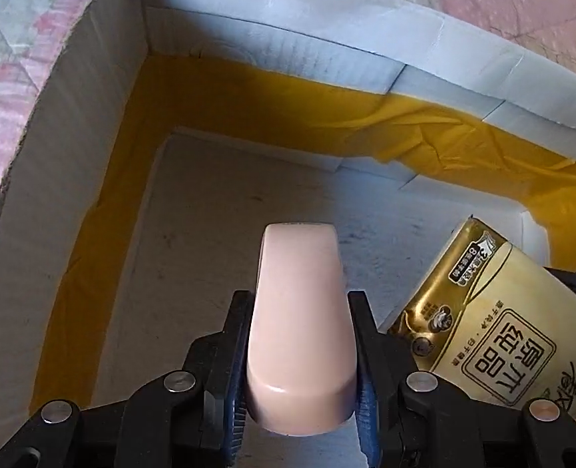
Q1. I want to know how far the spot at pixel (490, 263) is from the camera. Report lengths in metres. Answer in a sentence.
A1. The depth of the spot at pixel (490, 263) is 0.106 meters.

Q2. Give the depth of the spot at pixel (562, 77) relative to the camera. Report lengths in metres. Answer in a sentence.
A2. Looking through the camera, the spot at pixel (562, 77) is about 0.105 meters away.

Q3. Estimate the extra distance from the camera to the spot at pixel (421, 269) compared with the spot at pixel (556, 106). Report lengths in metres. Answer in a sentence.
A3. The distance from the camera to the spot at pixel (421, 269) minus the distance to the spot at pixel (556, 106) comes out to 0.093 meters.

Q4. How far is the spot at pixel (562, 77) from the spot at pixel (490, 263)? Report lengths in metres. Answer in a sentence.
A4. A straight line from the spot at pixel (562, 77) to the spot at pixel (490, 263) would be 0.067 meters long.

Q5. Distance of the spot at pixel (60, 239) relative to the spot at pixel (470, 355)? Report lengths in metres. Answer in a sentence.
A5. The segment joining the spot at pixel (470, 355) and the spot at pixel (60, 239) has a length of 0.120 meters.

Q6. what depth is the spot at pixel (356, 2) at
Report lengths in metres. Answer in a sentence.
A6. The z-distance from the camera to the spot at pixel (356, 2) is 0.098 meters.

